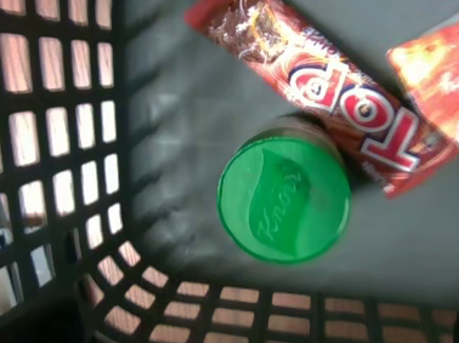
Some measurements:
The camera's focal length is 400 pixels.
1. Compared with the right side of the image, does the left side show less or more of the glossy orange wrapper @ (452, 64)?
less
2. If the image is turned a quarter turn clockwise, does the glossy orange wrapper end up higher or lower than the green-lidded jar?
lower
